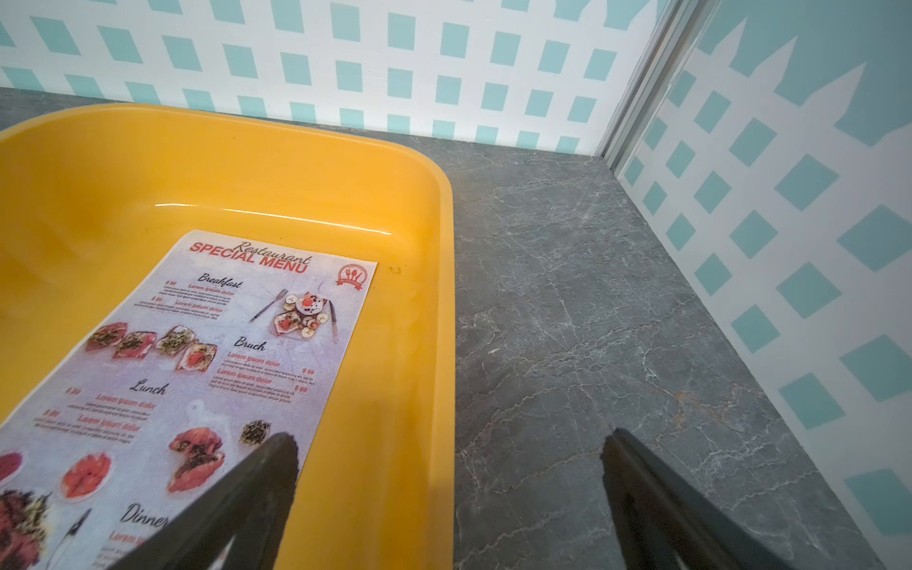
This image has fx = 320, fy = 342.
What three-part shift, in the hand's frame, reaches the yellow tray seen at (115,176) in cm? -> 23.6 cm left; 4.6 cm up; 16.5 cm forward
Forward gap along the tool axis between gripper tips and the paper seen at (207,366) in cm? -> ~7.4 cm
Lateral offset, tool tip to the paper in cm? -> 13.5 cm left
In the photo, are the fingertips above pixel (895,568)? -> yes
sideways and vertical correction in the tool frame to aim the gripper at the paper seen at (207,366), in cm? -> 13.5 cm left; 3.3 cm down
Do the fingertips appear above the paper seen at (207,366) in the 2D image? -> no
